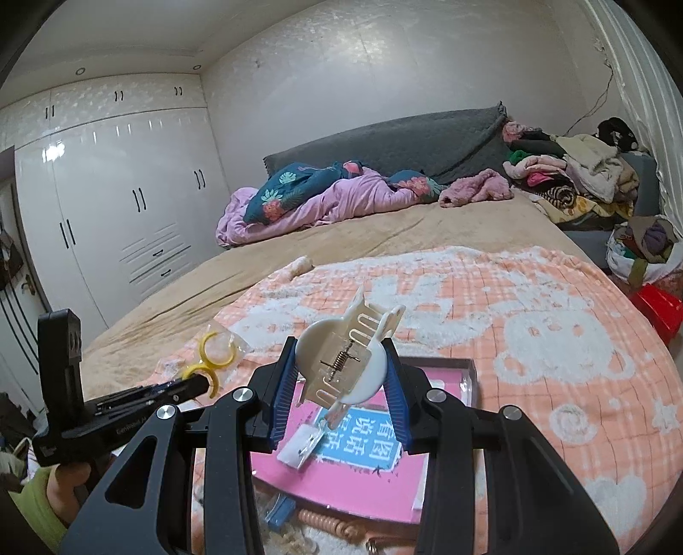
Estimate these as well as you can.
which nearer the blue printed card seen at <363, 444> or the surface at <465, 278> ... The blue printed card seen at <363, 444>
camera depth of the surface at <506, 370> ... 0.308 m
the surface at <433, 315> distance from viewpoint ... 0.490 m
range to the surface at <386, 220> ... 1.296 m
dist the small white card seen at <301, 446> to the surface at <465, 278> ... 0.514 m
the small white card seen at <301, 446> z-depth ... 0.279 m
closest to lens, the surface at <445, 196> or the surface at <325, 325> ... The surface at <325, 325>
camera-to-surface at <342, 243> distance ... 1.108 m
